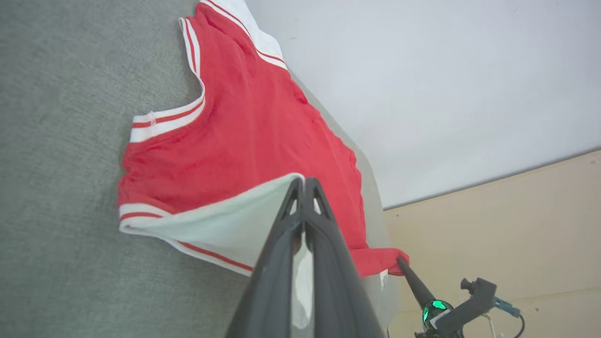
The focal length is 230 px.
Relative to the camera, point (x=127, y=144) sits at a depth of 17.8 centimeters.
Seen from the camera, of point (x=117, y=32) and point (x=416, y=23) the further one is point (x=416, y=23).
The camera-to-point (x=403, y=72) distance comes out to 70.5 centimeters.
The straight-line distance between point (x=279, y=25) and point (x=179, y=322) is 63.1 centimeters.
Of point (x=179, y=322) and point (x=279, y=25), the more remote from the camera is point (x=279, y=25).
